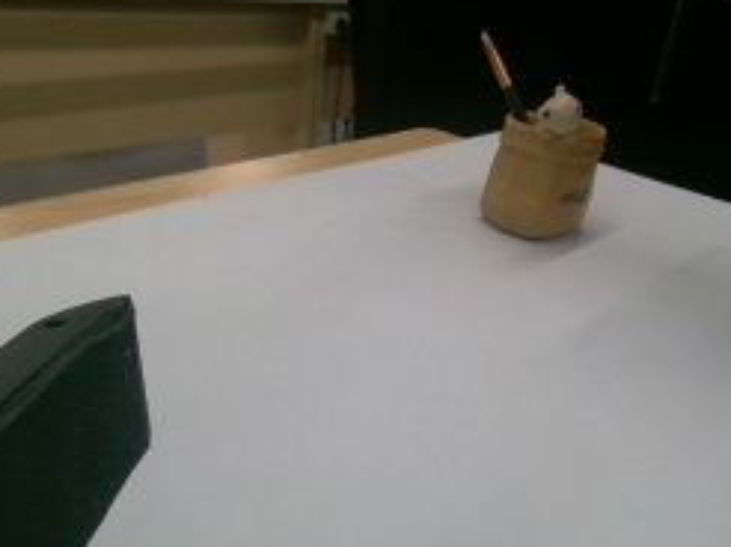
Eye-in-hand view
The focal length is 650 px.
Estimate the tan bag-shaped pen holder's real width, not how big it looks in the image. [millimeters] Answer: 74 millimetres
